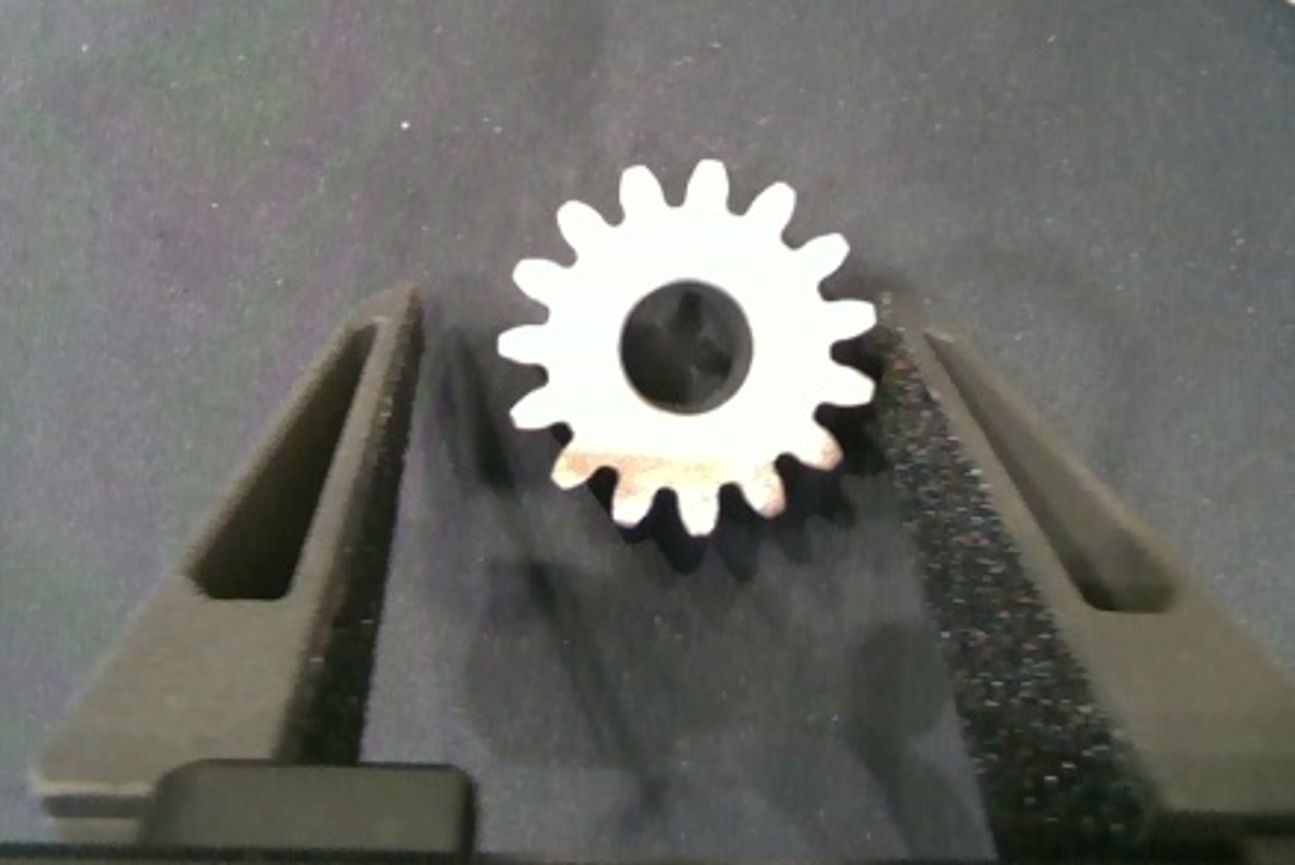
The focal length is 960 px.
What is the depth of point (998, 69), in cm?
13.3
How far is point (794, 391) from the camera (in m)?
0.106
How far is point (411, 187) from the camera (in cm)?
13.6
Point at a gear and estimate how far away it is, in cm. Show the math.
Position in the image: (691, 246)
Edges: (680, 511), (693, 172)
Size in the image = √((693 - 680)² + (511 - 172)²) = 339 px
Physical size ≈ 3.8 cm
Depth = focal length × physical size / size in the image = 960 × 3.8 / 339 = 10.8 cm
